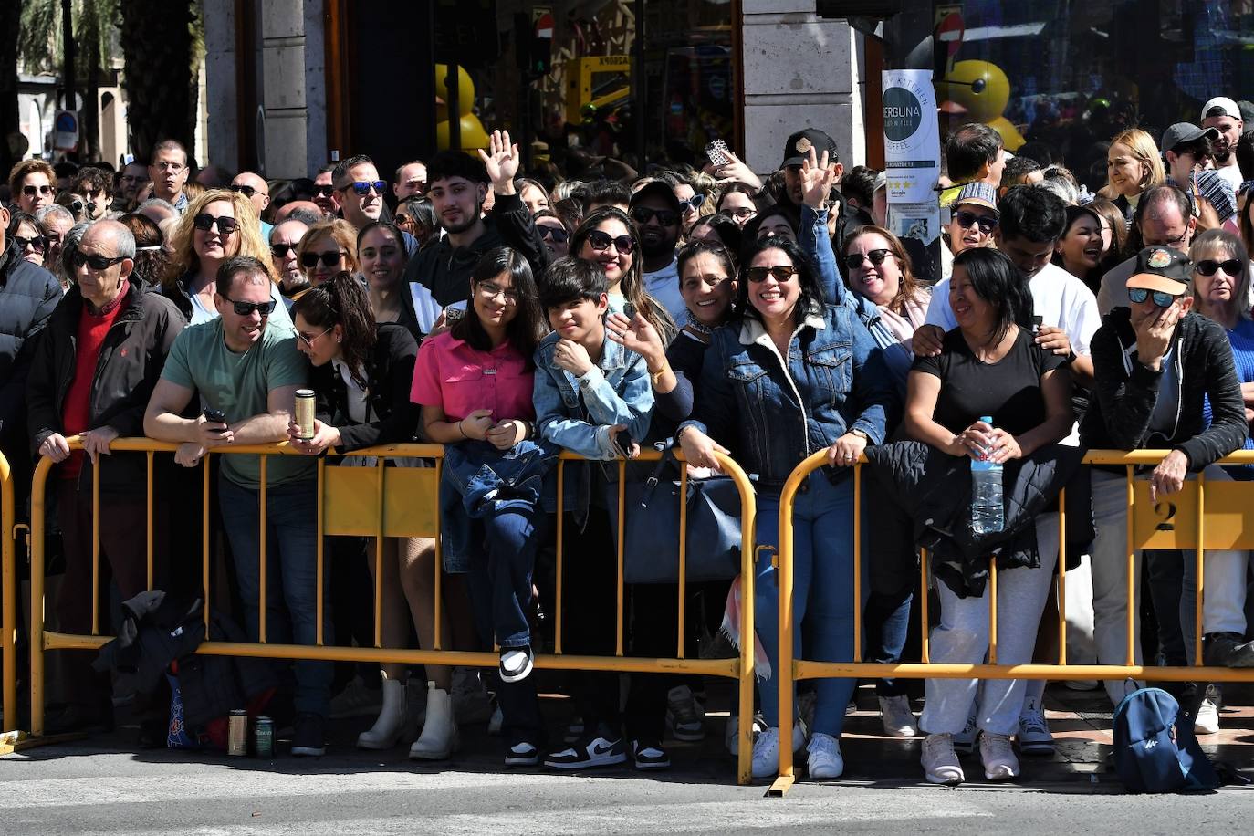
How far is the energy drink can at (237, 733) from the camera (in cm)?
1420.3
